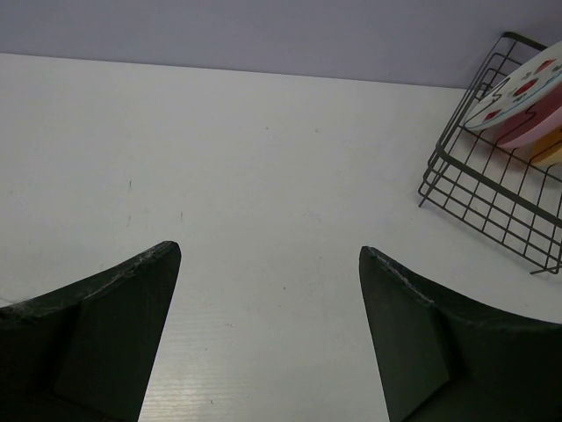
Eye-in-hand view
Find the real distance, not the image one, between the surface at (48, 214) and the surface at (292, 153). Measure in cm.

33.5 cm

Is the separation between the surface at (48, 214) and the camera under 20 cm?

Nope

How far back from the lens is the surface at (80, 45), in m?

0.568 m

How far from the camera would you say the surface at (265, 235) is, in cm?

44.4 cm

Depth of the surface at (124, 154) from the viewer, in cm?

48.3 cm

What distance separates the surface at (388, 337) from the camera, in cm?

10.8 cm

